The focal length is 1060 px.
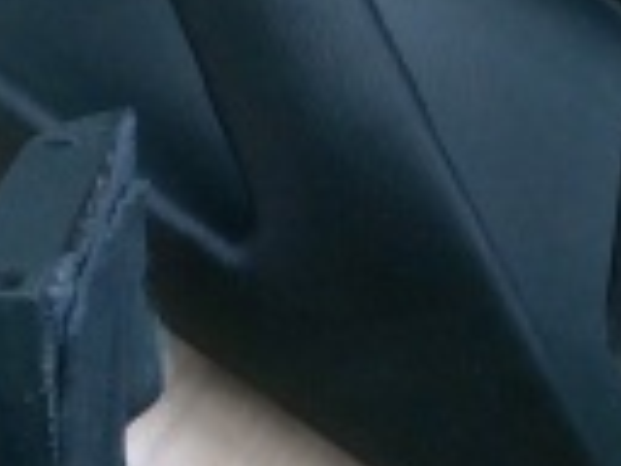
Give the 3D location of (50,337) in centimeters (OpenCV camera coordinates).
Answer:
(-1.9, 0.7, 7.5)

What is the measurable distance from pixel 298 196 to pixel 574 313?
54mm

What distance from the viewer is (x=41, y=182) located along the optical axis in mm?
89

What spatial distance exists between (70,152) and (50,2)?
0.069m

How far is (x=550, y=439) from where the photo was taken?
14.3cm

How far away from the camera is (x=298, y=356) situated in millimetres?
144

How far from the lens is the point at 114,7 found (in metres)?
0.156

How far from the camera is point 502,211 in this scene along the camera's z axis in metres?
0.172

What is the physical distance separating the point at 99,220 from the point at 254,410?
0.258ft

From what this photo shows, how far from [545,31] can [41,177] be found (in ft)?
0.395

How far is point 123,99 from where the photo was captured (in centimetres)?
14.9

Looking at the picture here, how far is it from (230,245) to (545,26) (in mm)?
80

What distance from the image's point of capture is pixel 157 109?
14.8 cm

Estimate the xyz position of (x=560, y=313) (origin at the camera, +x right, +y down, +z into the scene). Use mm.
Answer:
(38, 12, 163)

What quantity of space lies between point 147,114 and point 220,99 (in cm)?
1.6

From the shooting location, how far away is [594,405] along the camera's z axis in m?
0.149

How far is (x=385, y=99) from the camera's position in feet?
0.428

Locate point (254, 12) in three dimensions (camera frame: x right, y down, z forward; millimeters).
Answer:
(-7, -28, 131)
